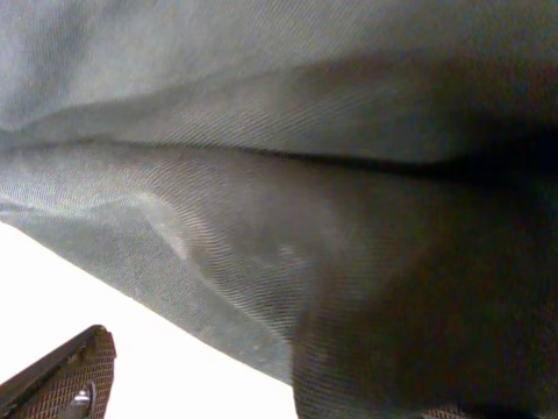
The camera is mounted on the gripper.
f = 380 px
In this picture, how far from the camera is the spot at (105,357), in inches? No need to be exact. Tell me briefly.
Maybe 3 inches.
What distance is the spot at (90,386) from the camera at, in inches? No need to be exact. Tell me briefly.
That's 3 inches.
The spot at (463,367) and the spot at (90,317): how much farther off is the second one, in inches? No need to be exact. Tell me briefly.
Something like 4 inches.
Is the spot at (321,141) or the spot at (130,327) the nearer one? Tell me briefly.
The spot at (321,141).
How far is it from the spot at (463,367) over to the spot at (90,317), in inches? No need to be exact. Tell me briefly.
About 7 inches, straight-line.
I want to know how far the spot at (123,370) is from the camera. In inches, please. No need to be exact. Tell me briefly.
I'd say 8 inches.
